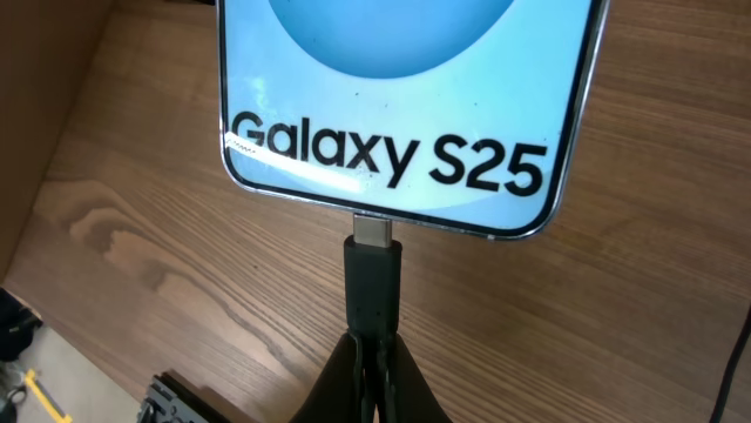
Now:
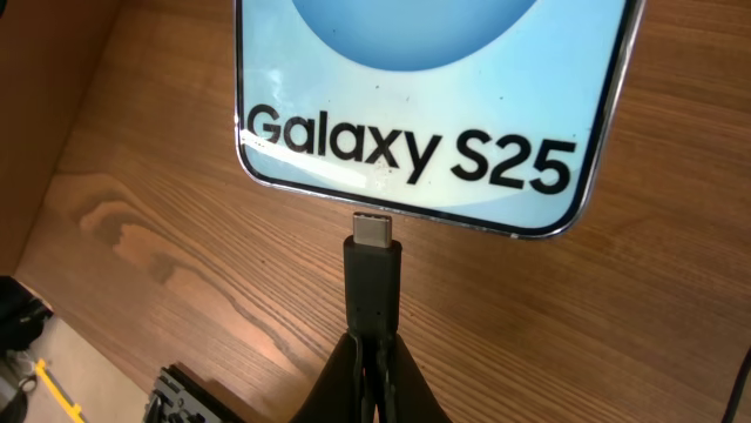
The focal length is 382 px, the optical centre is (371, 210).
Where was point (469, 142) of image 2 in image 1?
[446, 147]
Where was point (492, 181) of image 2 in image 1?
[468, 184]
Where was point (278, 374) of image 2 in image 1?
[272, 379]
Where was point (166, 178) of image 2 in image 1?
[157, 184]
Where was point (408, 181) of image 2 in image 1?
[389, 185]
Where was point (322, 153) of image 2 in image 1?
[304, 158]
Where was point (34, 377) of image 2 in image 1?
[24, 388]
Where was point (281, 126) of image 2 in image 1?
[264, 132]
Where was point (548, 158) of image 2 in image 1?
[521, 161]
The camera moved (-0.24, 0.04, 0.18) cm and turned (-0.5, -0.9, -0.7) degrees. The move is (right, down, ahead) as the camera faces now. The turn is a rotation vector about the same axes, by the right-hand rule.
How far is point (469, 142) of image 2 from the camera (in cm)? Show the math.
Match in image 1: (446, 147)
Lens distortion: small
With the camera's turn undone = (446, 147) rotated by (0.5, 0.9, 0.7) degrees = (453, 144)
Disparity in x = 453 − 469 = -16 px
Pixels from centre = 453 − 371 = 82 px
Depth = (focal length × move right − pixels from centre × move ahead) ÷ disparity = (382 × (-0.24) − 82 × 0.18) ÷ (-16) = (-91.68 − 14.76) ÷ (-16) = -106.44 ÷ (-16) = 6.7 cm
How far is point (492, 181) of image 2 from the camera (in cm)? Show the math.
Match in image 1: (468, 184)
Lens distortion: small
With the camera's turn undone = (468, 184) rotated by (0.5, 0.9, 0.7) degrees = (475, 182)
Disparity in x = 475 − 492 = -17 px
Pixels from centre = 475 − 371 = 104 px
Depth = (focal length × move right − pixels from centre × move ahead) ÷ disparity = (382 × (-0.24) − 104 × 0.18) ÷ (-17) = (-91.68 − 18.72) ÷ (-17) = -110.4 ÷ (-17) = 6.5 cm
